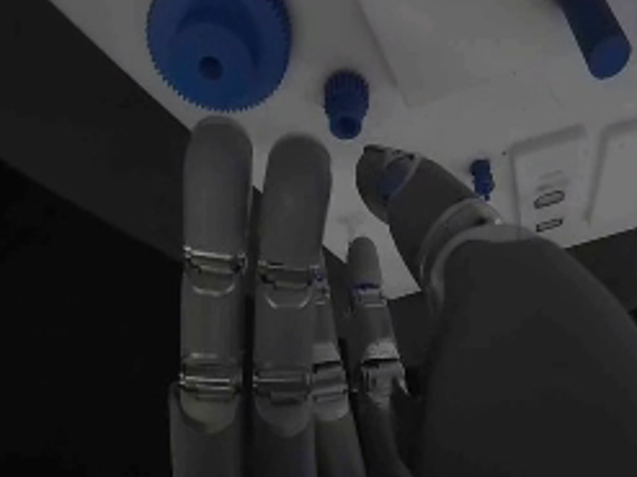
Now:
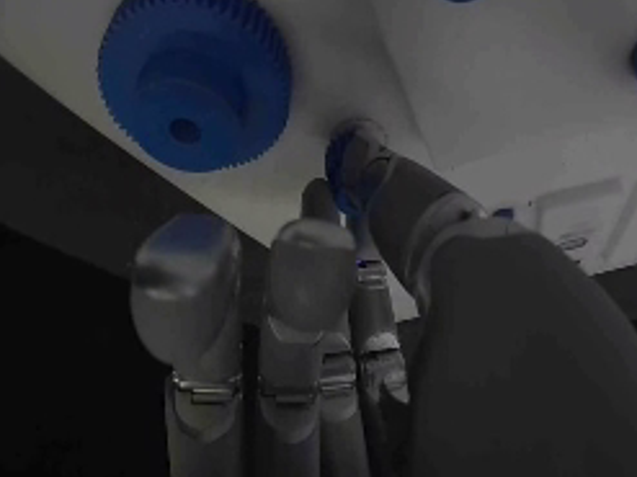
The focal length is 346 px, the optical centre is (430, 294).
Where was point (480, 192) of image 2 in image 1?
[455, 140]
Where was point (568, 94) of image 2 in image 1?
[507, 28]
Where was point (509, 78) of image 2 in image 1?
[454, 17]
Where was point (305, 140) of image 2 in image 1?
[303, 90]
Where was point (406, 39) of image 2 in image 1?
out of view
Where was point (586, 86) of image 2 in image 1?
[520, 19]
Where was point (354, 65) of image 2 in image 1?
[338, 22]
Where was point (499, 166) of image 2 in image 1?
[467, 112]
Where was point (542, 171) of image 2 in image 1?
[508, 117]
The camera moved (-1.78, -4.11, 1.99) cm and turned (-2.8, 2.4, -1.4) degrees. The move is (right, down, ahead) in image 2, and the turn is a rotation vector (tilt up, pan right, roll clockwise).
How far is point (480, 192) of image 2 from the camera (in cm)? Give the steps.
Match in image 1: (455, 140)
Lens distortion: too large to triangulate
Depth by eye ≈ 17.9 cm
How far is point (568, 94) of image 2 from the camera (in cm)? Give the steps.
Match in image 1: (507, 28)
Lens distortion: too large to triangulate
Depth by eye ≈ 10.5 cm
